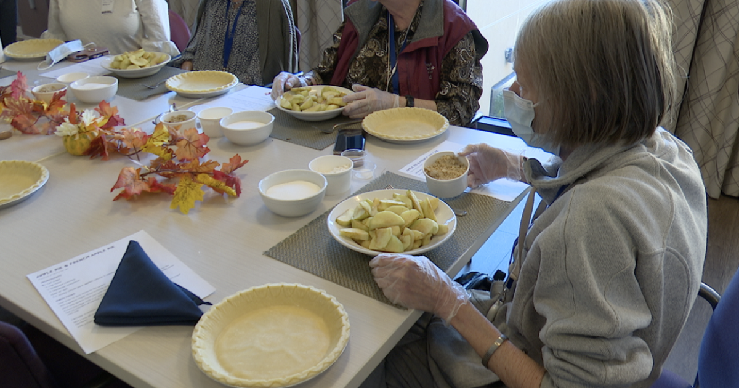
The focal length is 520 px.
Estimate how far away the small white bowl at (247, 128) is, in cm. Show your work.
Endpoints: (219, 123), (273, 123)
Real size: about 17.2 cm
Size in the image = 273 - 219 = 54 px
Distance = focal length * real size / size in the image = 520 * 17.2 / 54 = 165.6 cm
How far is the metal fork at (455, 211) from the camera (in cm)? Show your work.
Endpoints: (385, 186), (466, 215)
Real size: about 20.8 cm
Size in the image = sqrt((466 - 385)^2 + (215 - 186)^2) = 86 px
Distance = focal length * real size / size in the image = 520 * 20.8 / 86 = 125.8 cm
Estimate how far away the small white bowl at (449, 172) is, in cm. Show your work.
Endpoints: (446, 151), (446, 198)
Real size: about 11.9 cm
Size in the image = 198 - 151 = 47 px
Distance = focal length * real size / size in the image = 520 * 11.9 / 47 = 131.7 cm
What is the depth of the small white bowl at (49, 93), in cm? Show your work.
Endpoints: (34, 97), (66, 86)
Real size: about 12.6 cm
Size in the image = sqrt((66 - 34)^2 + (97 - 86)^2) = 34 px
Distance = focal length * real size / size in the image = 520 * 12.6 / 34 = 192.7 cm
